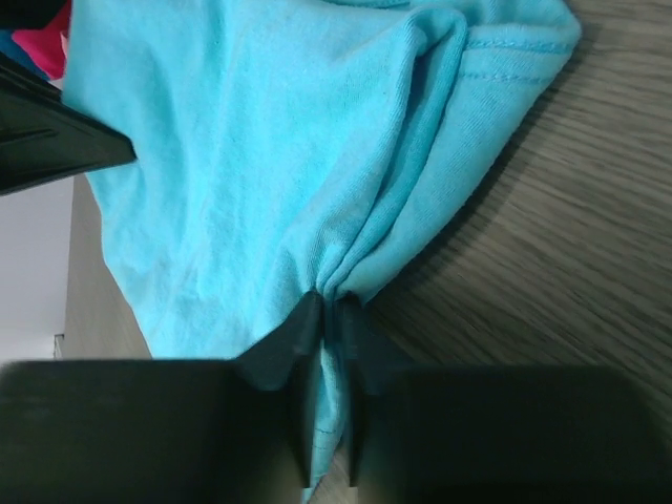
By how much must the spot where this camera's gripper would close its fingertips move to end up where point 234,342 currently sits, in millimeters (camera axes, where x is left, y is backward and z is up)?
(43, -35, -23)

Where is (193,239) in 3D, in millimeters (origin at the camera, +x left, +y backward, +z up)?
(73, -207, 6)

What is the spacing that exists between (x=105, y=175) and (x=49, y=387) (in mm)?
233

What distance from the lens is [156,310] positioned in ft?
0.77

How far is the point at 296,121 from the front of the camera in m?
0.15

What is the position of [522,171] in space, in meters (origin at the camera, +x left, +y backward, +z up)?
(-0.048, -0.106, 0.021)

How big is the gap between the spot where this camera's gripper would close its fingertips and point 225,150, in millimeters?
83

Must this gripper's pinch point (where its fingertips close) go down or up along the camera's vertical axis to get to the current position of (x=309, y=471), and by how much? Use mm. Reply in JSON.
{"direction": "down", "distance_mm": 43}

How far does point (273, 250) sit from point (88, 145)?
12.8 cm

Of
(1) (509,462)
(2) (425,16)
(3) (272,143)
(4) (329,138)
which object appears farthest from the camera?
(3) (272,143)

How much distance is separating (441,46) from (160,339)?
201 mm

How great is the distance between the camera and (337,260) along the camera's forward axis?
130 millimetres

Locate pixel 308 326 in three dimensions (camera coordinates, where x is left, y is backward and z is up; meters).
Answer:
(0.008, -0.108, -0.020)

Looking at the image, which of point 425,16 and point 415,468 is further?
point 425,16

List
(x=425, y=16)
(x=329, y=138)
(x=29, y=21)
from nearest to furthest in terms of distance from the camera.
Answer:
1. (x=425, y=16)
2. (x=329, y=138)
3. (x=29, y=21)

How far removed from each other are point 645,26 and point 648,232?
43 millimetres

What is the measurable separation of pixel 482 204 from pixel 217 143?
0.12m

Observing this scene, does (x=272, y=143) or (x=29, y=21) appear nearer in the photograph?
(x=272, y=143)

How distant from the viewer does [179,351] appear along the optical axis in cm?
21.3

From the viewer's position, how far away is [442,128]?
11.4cm

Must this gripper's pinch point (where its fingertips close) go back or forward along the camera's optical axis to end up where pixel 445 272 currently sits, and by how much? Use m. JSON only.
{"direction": "back", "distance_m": 0.025}

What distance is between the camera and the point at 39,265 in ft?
2.06

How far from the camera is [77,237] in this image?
541 millimetres

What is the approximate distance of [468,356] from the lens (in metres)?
0.12

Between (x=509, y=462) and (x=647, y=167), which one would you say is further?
(x=647, y=167)

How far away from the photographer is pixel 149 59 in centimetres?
19.9

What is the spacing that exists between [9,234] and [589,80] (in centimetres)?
71.7
